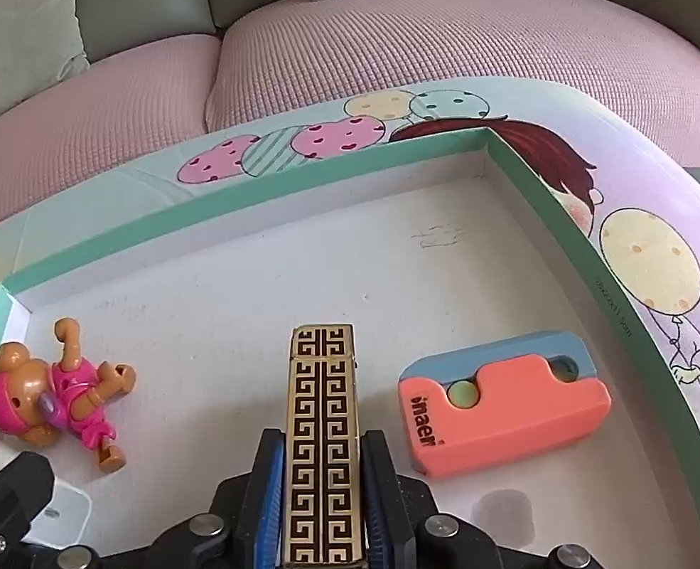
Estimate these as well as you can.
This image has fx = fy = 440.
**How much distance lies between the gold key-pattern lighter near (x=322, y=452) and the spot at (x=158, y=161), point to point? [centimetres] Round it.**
29 cm

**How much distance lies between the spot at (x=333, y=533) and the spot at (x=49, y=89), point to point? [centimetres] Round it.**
83 cm

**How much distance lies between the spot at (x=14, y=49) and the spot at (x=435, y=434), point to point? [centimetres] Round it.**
90 cm

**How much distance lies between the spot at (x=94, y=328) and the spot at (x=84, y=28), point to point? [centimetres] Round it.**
77 cm

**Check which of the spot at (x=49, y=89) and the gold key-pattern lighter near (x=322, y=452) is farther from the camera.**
That would be the spot at (x=49, y=89).

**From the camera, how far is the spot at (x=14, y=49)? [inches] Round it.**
The depth is 21 in.

